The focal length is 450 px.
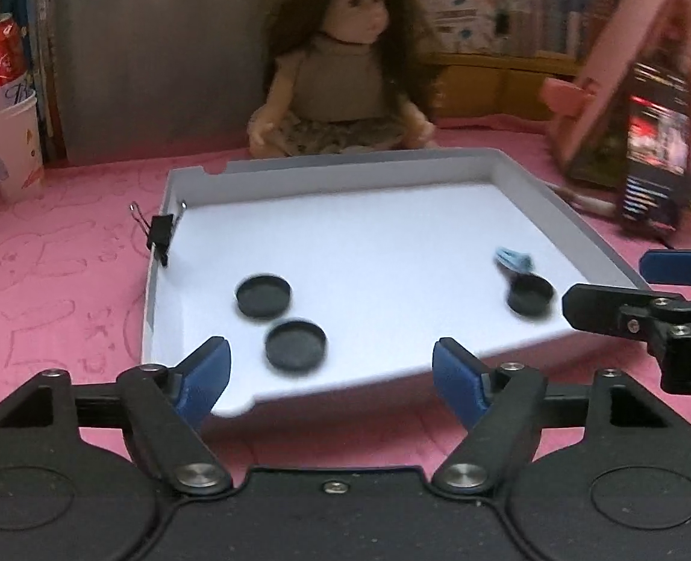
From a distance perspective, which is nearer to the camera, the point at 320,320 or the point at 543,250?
the point at 320,320

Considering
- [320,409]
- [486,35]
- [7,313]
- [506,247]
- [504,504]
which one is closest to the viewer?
[504,504]

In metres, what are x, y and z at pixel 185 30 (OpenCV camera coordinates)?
(-0.169, -0.260, 0.400)

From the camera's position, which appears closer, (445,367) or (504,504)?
(504,504)

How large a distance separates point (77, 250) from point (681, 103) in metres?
0.564

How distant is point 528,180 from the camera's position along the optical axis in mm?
368

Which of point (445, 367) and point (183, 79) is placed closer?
point (445, 367)

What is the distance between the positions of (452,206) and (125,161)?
34.2 centimetres

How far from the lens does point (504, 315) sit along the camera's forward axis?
279mm

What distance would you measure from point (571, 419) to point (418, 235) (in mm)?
262

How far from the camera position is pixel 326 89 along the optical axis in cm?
41.0

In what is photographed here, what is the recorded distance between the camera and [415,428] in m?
0.212

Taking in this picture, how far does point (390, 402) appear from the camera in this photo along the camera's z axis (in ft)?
0.687

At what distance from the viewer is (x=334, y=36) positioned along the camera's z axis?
0.373 metres

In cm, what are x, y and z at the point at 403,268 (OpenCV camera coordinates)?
(4.0, -0.8, 31.0)

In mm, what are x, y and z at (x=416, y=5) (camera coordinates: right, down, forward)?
(78, -289, 408)

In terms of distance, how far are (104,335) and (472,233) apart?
27.7cm

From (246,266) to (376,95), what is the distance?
232 mm

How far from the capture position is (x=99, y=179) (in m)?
0.393

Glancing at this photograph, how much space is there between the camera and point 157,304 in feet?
0.775

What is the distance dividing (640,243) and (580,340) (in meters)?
0.200

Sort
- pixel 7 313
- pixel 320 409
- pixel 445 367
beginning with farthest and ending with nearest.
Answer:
pixel 7 313, pixel 320 409, pixel 445 367

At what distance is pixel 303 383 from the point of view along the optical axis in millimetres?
230
